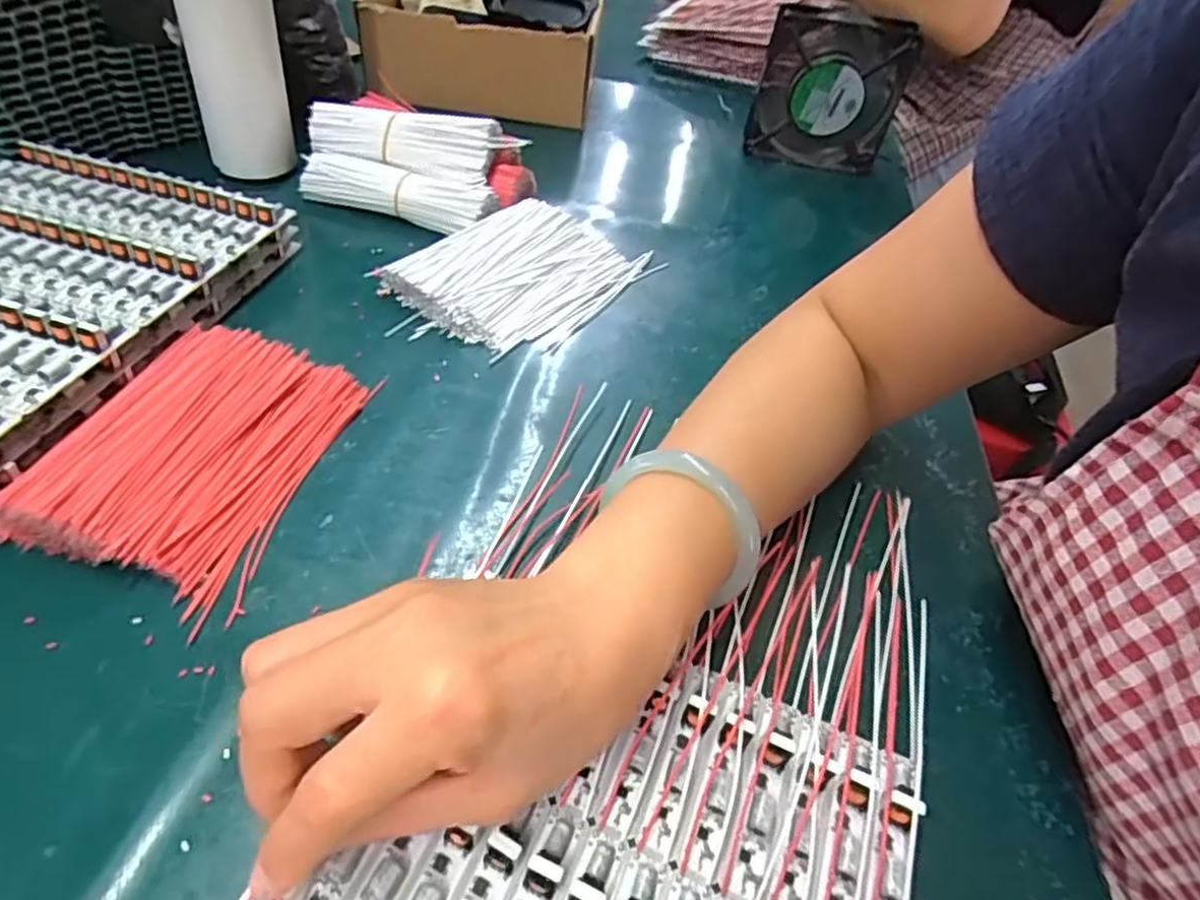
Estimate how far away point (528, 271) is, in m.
0.46
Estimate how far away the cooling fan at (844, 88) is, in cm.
61.6
